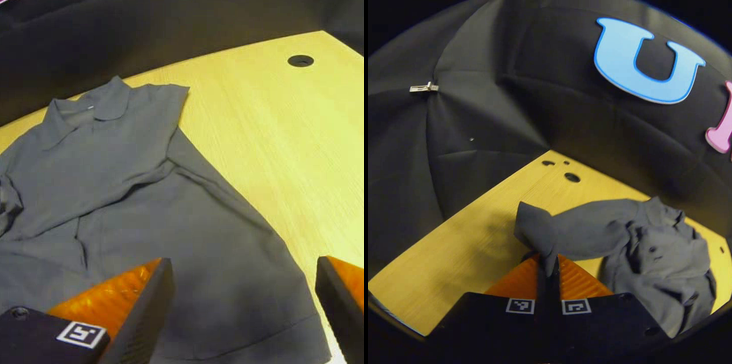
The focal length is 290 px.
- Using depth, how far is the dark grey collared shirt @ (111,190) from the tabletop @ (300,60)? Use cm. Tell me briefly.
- ~47.2 centimeters
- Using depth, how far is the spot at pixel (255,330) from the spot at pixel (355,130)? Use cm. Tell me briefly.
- ~33.4 centimeters
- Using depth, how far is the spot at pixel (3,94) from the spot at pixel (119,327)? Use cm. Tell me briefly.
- ~69.0 centimeters
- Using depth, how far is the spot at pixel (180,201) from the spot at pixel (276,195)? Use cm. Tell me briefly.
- ~11.9 centimeters
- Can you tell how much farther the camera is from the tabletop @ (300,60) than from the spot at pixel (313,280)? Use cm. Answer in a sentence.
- I'd say 25.5 centimeters.
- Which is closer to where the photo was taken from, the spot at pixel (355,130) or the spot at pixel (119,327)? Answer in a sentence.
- The nearer one is the spot at pixel (119,327).
